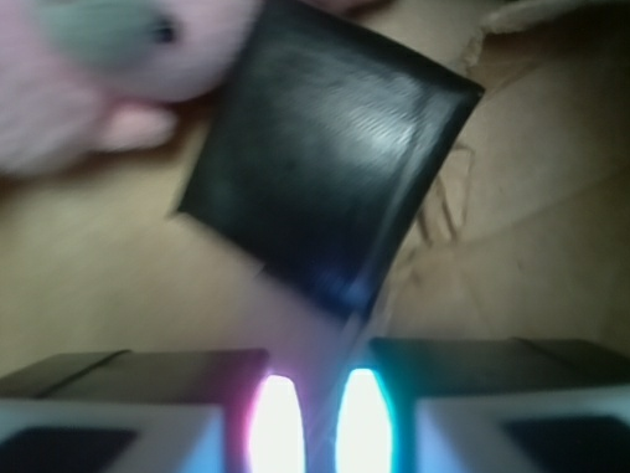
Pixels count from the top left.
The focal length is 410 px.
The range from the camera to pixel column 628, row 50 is 0.086 m.
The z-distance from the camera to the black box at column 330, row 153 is 0.068 m.
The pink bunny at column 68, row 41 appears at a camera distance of 0.060 m.
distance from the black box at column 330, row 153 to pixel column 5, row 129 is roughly 0.056 m
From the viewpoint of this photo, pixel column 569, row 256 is 0.089 m away.
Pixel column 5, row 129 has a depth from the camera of 0.065 m.
